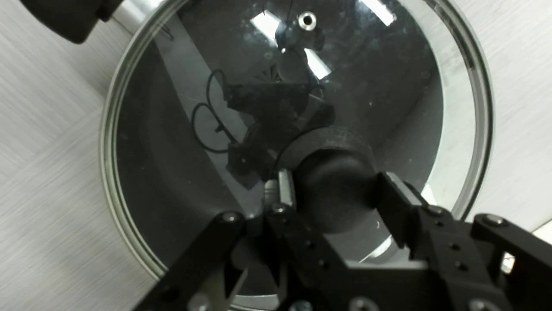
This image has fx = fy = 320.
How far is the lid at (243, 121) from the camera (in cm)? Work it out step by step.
Actual span ≈ 24.9 cm
Opposite edges: (102, 149), (486, 75)
Apparent span = √((486 − 102)² + (149 − 75)²) = 391 px
Depth = focal length × actual span / apparent span = 320 × 24.9 / 391 = 20.4 cm
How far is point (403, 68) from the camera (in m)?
0.204
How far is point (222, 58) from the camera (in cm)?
18.4
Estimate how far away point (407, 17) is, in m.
0.197
